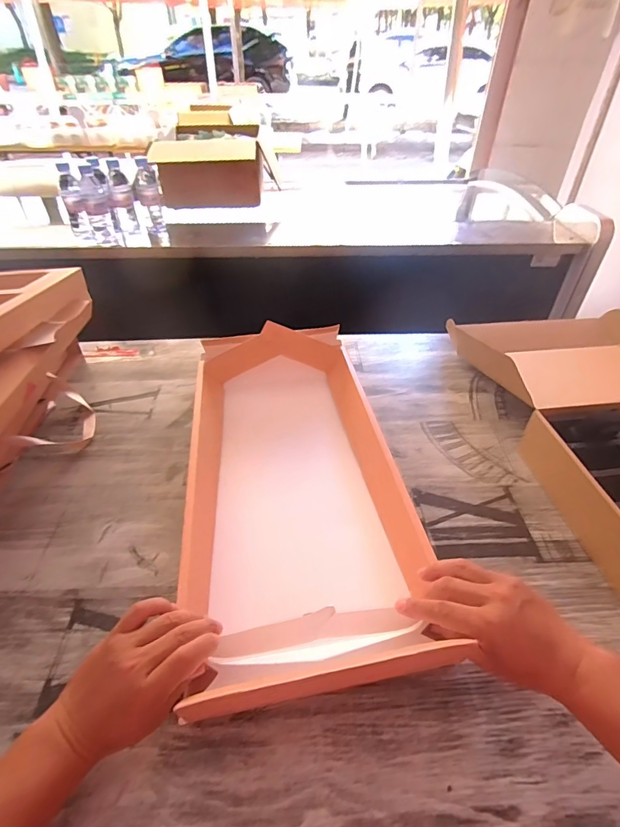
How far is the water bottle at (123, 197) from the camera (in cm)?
114.0
